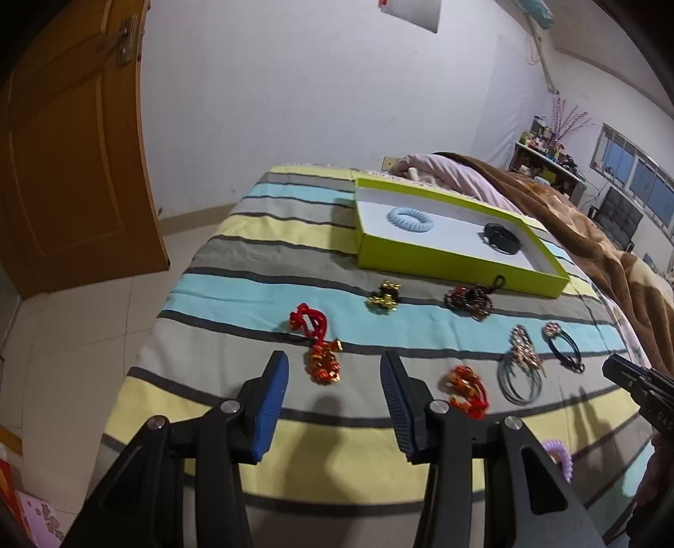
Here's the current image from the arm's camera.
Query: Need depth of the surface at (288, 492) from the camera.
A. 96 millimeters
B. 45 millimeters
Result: A.
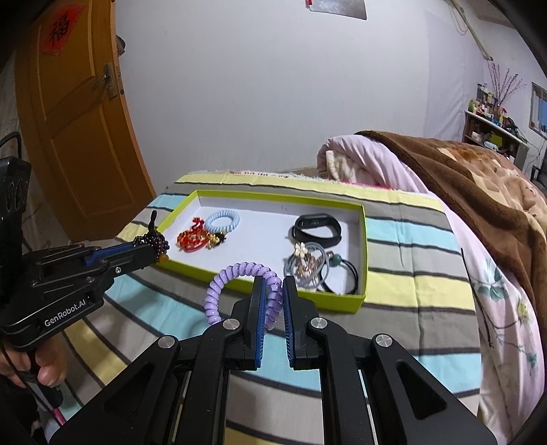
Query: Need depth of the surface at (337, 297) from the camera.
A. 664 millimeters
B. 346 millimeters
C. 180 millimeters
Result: C.
